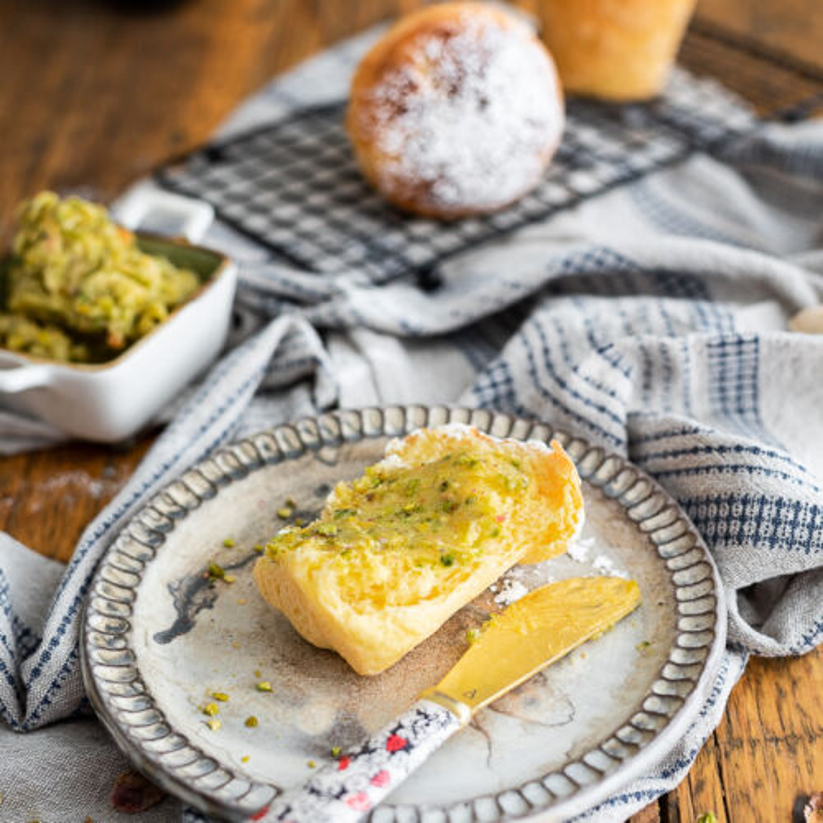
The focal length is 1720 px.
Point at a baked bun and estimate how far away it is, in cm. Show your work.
Location: (418, 539)
Edges: (283, 611), (570, 460)
Apparent size = √((570 − 283)² + (611 − 460)²) = 324 px
Physical size ≈ 8.5 cm
Depth = focal length × physical size ÷ apparent size = 1720 × 8.5 ÷ 324 = 45.1 cm
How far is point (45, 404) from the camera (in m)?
0.523
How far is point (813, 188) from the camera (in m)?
0.649
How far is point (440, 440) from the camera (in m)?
0.474
